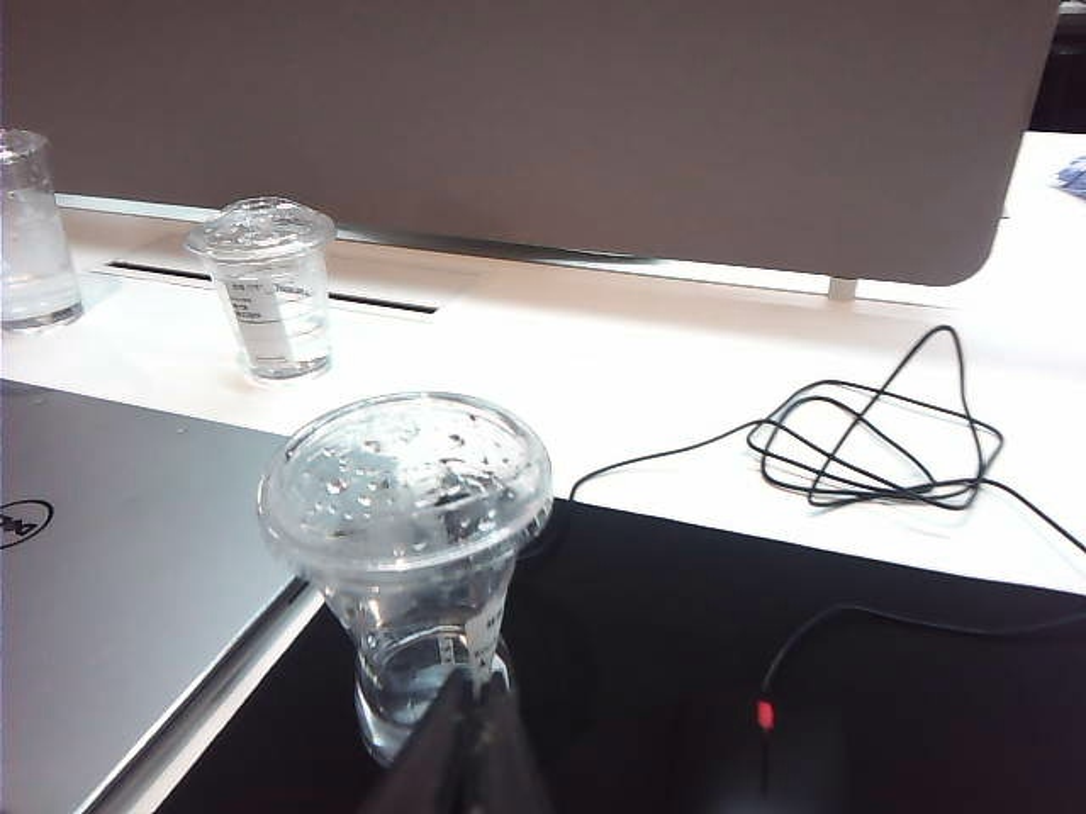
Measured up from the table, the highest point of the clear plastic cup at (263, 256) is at 11.1cm.
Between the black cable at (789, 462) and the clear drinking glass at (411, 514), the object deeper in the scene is the black cable.
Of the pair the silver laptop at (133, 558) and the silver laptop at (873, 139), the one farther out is the silver laptop at (873, 139).
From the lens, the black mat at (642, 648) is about 33.5cm away.
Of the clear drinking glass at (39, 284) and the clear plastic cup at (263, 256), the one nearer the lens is the clear plastic cup.
